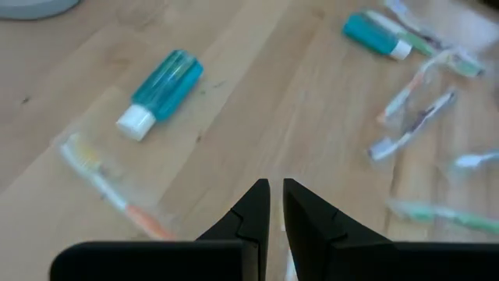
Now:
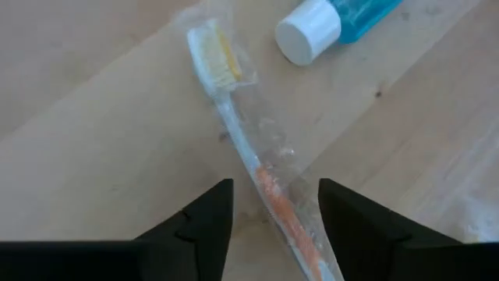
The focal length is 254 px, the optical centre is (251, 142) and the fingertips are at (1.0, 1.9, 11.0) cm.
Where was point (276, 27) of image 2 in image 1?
[116, 127]
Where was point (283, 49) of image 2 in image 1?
[125, 134]
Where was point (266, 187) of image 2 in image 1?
[138, 218]
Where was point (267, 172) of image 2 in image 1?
[136, 209]
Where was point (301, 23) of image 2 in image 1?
[127, 122]
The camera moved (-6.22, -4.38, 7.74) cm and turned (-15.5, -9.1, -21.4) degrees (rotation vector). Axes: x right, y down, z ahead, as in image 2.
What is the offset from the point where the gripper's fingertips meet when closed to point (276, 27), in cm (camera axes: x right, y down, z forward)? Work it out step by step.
Match in image 1: (116, 127)
Lens distortion: small
Without the rotation = (116, 127) rotated by (15.5, 9.1, 21.4) degrees = (183, 17)
Parallax in x = 183 − 276 = -93 px
Pixels from centre = 183 − 251 = -68 px
Depth = (focal length × move right − pixels from centre × move ahead) / parallax = (254 × (-6.22) − (-68) × 7.74) / (-93) = (-1579.88 − (-526.32)) / (-93) = -1053.56 / (-93) = 11.3 cm
Right of the camera = (x − centre x) × depth / focal length = (276 − 251) × 11.3 / 254 = 1.1 cm
Down from the camera = (y − centre y) × depth / focal length = (27 − 142) × 11.3 / 254 = -5.1 cm
Offset = (right, down, depth) − fingertips = (1.1, -5.1, 11.3) − (1.0, 1.9, 11.0) = (0.1, -7.0, 0.3) cm
If I closed now, would that point be between the fingertips? no
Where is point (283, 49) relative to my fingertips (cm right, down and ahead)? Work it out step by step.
Match in image 1: (125, 134)
Lens distortion: small
Without the rotation = (125, 134) rotated by (15.5, 9.1, 21.4) degrees = (189, 28)
Parallax in x = 189 − 283 = -94 px
Pixels from centre = 189 − 251 = -62 px
Depth = (focal length × move right − pixels from centre × move ahead) / parallax = (254 × (-6.22) − (-62) × 7.74) / (-94) = (-1579.88 − (-479.88)) / (-94) = -1100 / (-94) = 11.7 cm
Right of the camera = (x − centre x) × depth / focal length = (283 − 251) × 11.7 / 254 = 1.5 cm
Down from the camera = (y − centre y) × depth / focal length = (49 − 142) × 11.7 / 254 = -4.3 cm
Offset = (right, down, depth) − fingertips = (1.5, -4.3, 11.7) − (1.0, 1.9, 11.0) = (0.5, -6.2, 0.7) cm
If I closed now, would that point be between the fingertips? no
